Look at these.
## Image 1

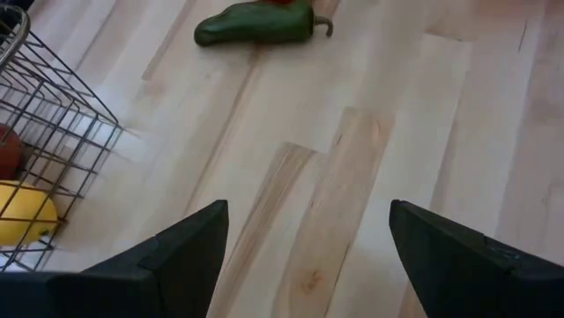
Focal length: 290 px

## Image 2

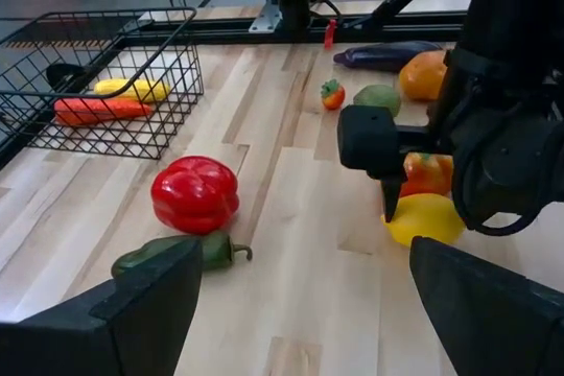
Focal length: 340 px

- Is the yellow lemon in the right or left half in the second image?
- Right
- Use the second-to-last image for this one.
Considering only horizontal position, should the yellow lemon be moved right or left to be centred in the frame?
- Right
